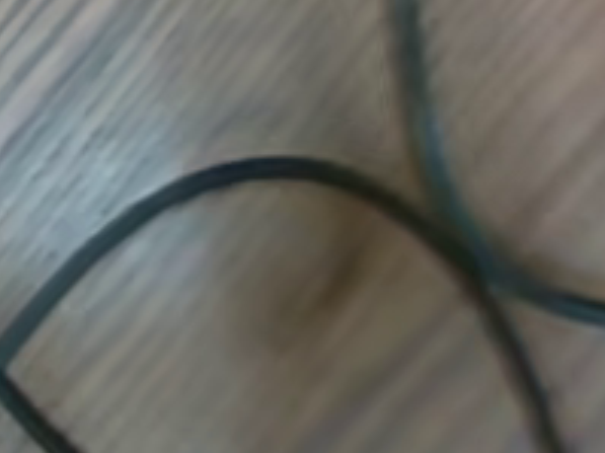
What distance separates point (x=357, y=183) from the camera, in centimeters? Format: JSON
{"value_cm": 20.5}

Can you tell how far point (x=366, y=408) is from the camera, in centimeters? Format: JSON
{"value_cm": 20.5}

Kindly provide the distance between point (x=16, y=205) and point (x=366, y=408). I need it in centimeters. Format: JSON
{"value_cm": 8.1}

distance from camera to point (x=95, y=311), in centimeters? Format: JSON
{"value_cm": 20.0}

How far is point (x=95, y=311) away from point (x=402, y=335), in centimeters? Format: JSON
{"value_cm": 6.1}

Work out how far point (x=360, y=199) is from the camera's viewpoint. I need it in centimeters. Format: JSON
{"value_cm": 20.5}

